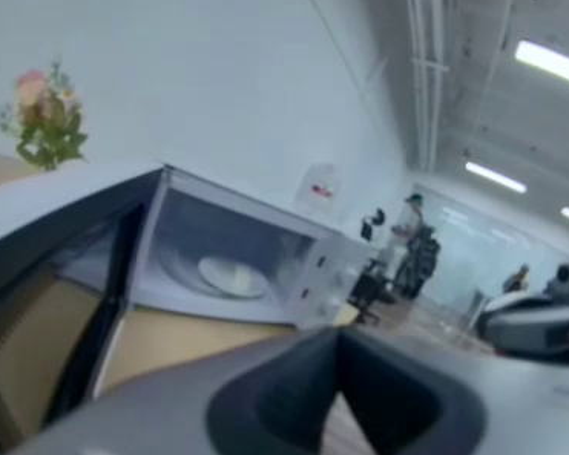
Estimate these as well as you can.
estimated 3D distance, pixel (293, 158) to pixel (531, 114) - 4.10 m
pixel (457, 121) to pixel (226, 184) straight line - 5.36 m
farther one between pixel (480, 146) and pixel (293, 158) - pixel (480, 146)
